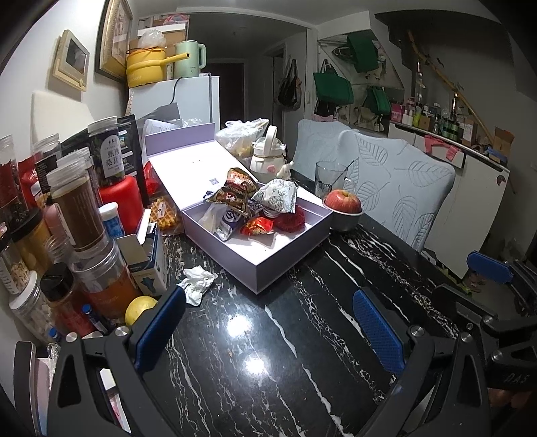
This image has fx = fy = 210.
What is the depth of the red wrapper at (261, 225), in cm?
41.3
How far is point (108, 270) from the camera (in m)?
0.199
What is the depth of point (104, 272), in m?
0.195
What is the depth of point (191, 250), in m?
0.384
